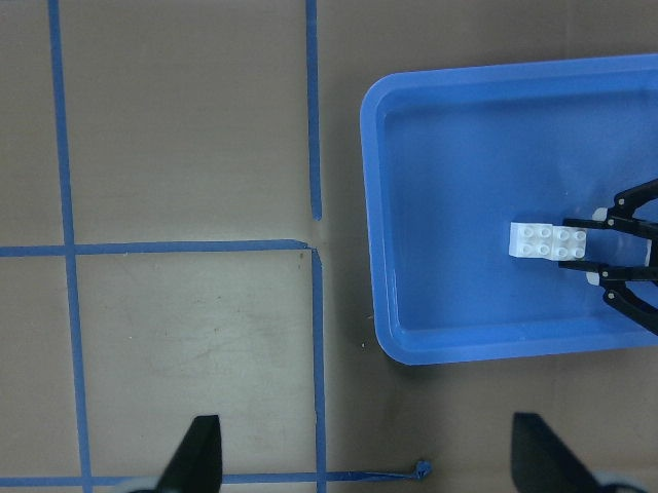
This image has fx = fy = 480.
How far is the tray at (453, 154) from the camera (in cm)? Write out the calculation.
Physical span ≈ 26.5 cm
Opposite edges: (506, 64), (528, 355)
Apparent span = √((528 - 506)² + (355 - 64)²) = 292 px
Depth = focal length × physical span / apparent span = 480 × 26.5 / 292 = 43.6 cm
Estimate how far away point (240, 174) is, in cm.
46.1
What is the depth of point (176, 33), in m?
0.45
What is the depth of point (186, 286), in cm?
47.2
